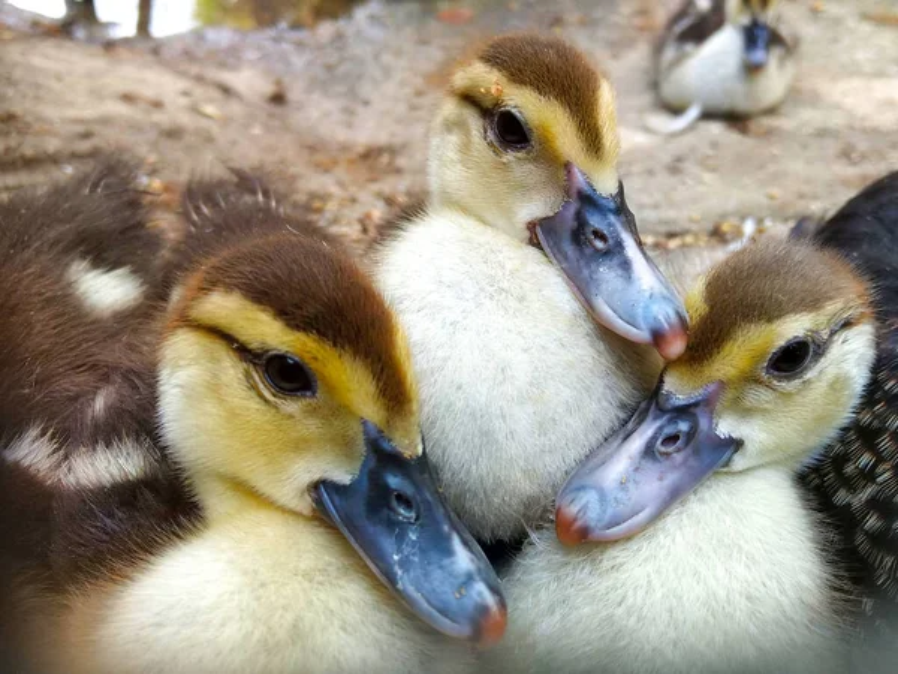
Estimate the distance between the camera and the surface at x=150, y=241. 34.2 centimeters
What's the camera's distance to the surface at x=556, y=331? 25.9 centimeters
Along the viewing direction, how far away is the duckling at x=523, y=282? 26.4 centimeters
